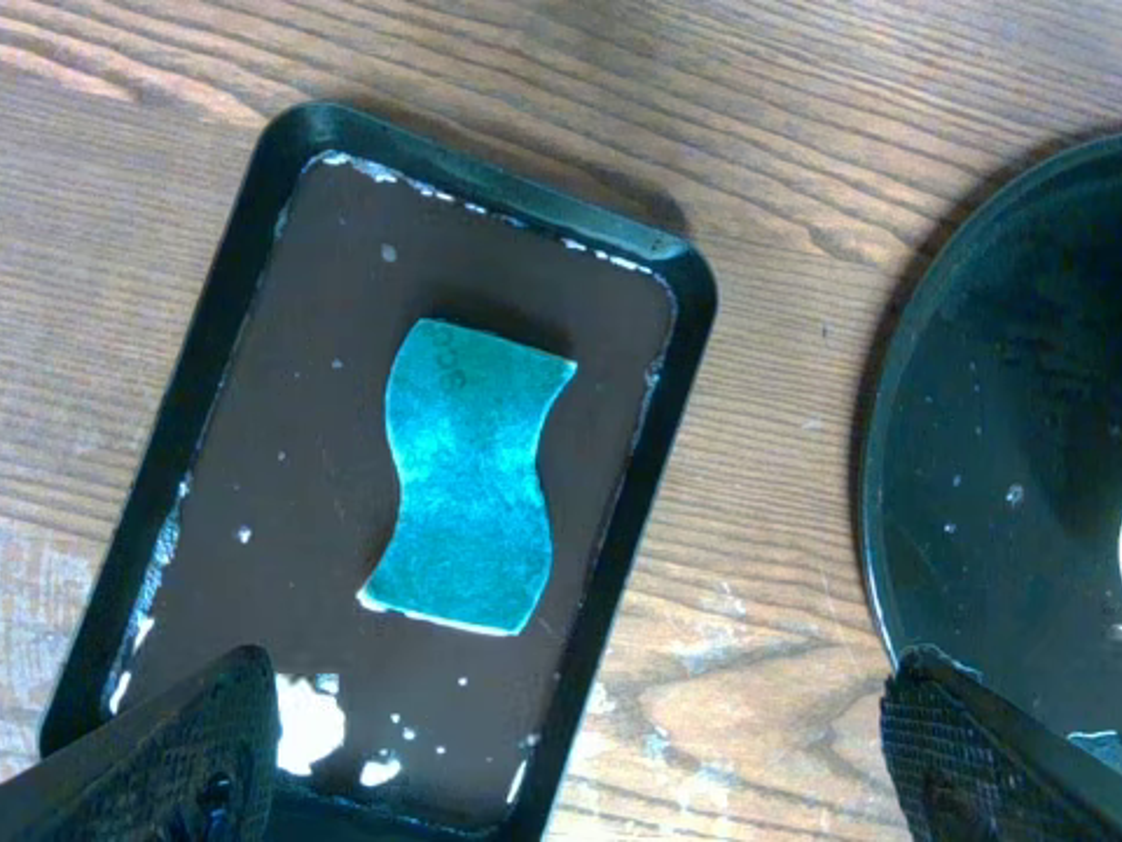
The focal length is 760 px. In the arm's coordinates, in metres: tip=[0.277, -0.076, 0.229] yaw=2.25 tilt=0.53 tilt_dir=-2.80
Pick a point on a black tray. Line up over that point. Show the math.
Black tray: at (314, 300)
Going straight down, the gripper lands at: (476, 525)
Gap right in the picture ≈ -0.069 m
Gap up in the picture ≈ 0.093 m
Picture right, in the arm's axes = (cos(yaw), sin(yaw)) = (cos(2.25), sin(2.25)) = (-0.628, 0.778)
Picture up, in the arm's axes = (-sin(yaw), cos(yaw)) = (-0.778, -0.628)
Move = gap right × picture right + gap up × picture up = -0.069 × (-0.628, 0.778) + 0.093 × (-0.778, -0.628) = (-0.029, -0.112) m
Goal = tip + move = (0.277, -0.076) + (-0.029, -0.112) = (0.248, -0.188) m
Distance to move = √((-0.029)² + (-0.112)²) = 0.116 m
Lined up before moving (within 0.02 m)? 0.116 ≥ 0.02, so no
